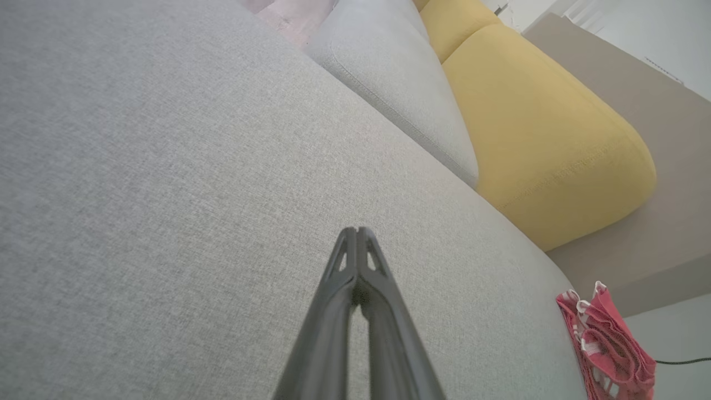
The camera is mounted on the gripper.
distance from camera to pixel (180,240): 158 millimeters.
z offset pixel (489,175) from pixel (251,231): 621 millimeters.
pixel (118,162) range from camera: 157 millimeters.
